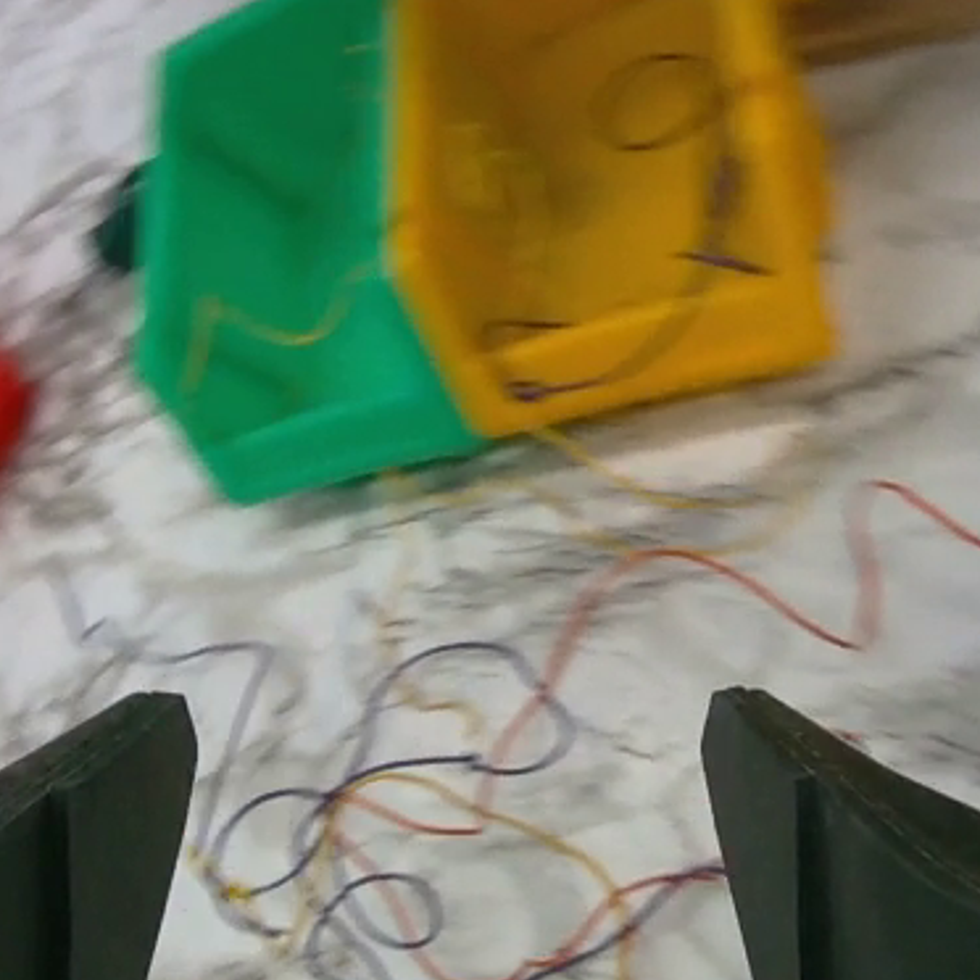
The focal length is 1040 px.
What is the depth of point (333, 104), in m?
0.428
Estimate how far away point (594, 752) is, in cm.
33.2
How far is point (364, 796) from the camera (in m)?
0.374
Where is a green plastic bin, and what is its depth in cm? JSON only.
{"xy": [267, 196], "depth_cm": 44.5}
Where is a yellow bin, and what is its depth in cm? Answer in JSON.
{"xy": [607, 164], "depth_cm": 36.9}
